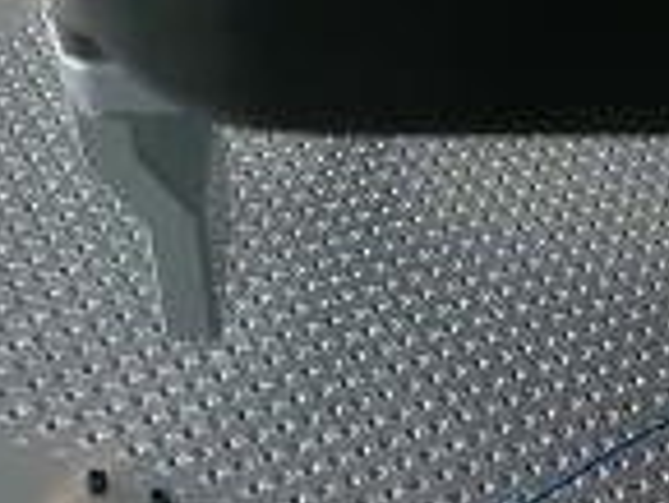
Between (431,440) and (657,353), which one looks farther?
(657,353)

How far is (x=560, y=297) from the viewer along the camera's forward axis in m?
0.765

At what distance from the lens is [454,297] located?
0.755 metres

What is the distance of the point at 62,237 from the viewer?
0.756 m

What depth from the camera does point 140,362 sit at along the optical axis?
69.3 centimetres

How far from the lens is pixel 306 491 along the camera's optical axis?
2.106ft

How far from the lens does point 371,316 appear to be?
2.418 feet

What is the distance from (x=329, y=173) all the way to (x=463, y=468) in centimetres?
23.0

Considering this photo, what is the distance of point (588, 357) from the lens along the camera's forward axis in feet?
2.400

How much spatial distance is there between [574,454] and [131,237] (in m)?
0.263

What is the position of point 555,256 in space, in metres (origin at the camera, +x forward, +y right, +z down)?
(0.793, 0.126, 0.003)

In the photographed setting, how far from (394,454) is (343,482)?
0.102 feet

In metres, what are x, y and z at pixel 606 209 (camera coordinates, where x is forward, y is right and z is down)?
(0.831, 0.162, -0.025)

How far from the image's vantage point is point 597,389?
2.343 ft

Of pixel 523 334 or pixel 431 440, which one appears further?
pixel 523 334

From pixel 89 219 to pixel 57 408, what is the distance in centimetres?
14.0

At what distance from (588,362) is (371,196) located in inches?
6.56

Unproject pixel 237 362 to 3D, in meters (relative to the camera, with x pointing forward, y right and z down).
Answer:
(0.701, -0.048, 0.055)

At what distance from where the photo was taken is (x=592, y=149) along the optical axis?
0.873 meters

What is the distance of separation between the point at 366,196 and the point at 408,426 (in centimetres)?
18.0
